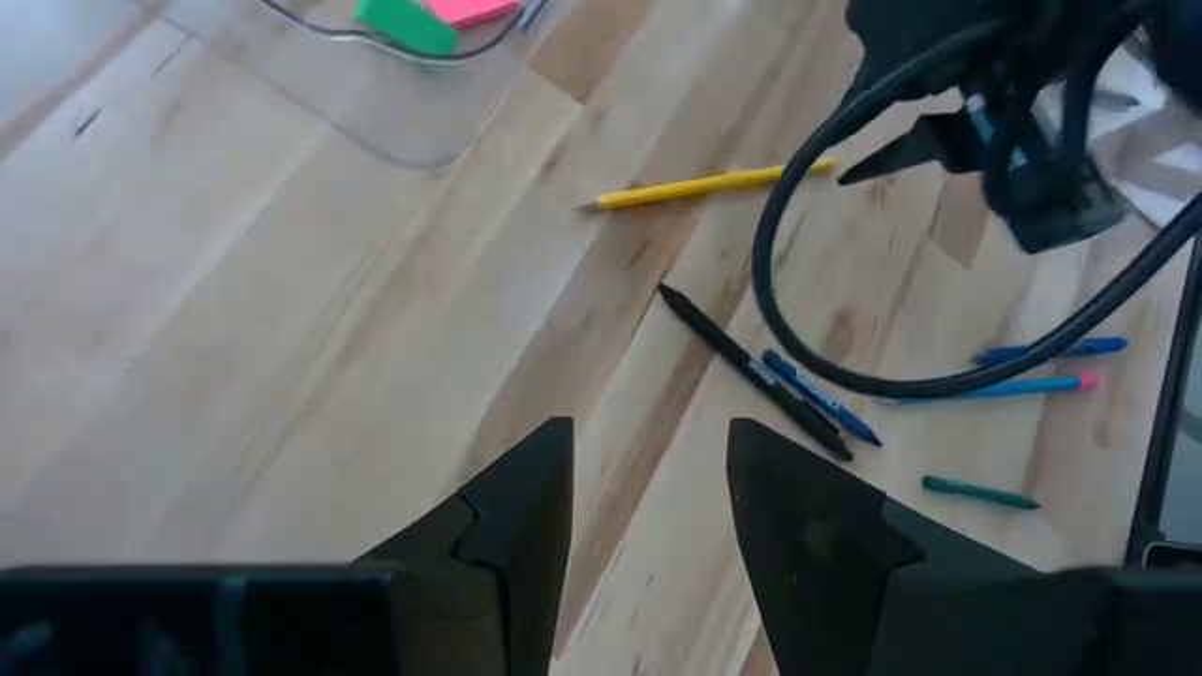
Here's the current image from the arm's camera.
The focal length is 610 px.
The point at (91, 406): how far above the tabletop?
0.0 centimeters
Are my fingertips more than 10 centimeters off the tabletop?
yes
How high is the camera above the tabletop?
29.0 centimeters
